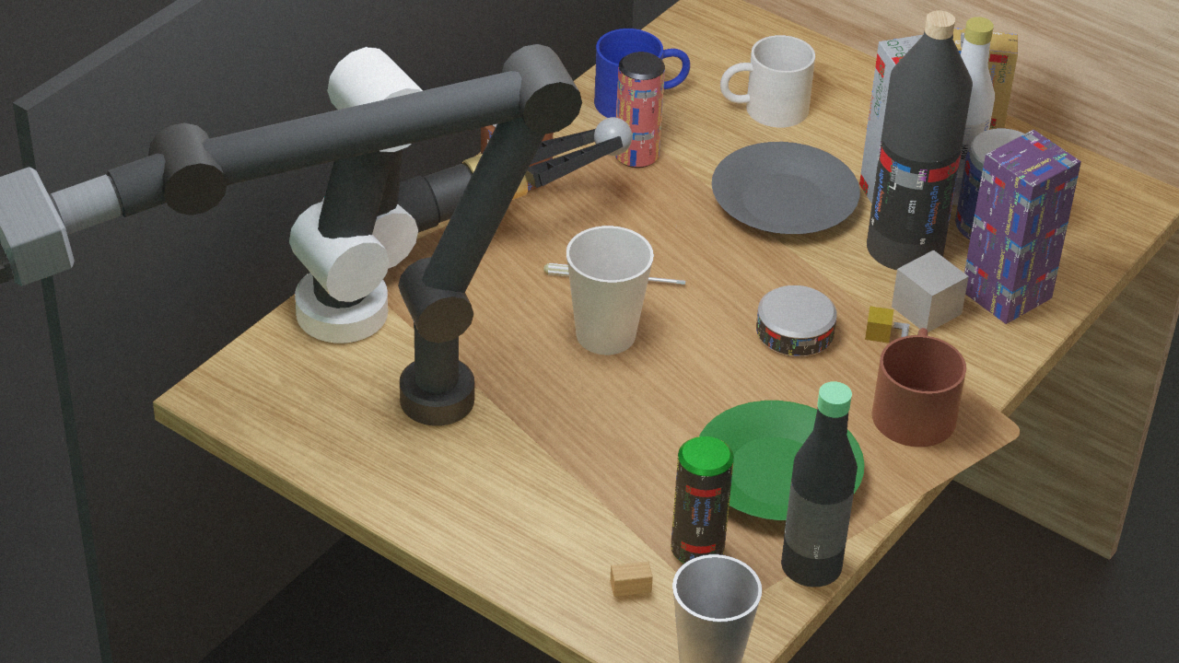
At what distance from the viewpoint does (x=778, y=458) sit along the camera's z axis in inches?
96.17

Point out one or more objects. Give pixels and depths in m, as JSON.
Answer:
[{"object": "plate", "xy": [786, 187], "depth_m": 2.775}, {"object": "can", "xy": [641, 106], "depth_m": 2.735}]

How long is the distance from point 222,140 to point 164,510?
72.5cm

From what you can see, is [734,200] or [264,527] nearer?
[734,200]

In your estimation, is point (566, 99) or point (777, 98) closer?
point (566, 99)

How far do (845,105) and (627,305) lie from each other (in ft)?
1.782

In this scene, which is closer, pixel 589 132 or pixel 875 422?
pixel 875 422

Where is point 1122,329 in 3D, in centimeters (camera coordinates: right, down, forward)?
(66.3, -0.3, 297.3)

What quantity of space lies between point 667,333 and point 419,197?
305 millimetres

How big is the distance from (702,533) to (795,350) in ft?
1.082

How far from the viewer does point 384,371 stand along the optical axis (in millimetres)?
2527

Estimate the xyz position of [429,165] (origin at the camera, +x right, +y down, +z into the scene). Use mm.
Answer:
(-198, -206, 2966)

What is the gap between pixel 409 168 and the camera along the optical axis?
2931 millimetres

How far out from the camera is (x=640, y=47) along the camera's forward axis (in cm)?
288.2

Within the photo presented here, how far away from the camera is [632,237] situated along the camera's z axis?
8.312 feet

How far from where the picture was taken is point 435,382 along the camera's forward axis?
8.019 ft

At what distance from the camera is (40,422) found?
3334 millimetres

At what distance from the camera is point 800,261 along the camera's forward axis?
268.3 centimetres
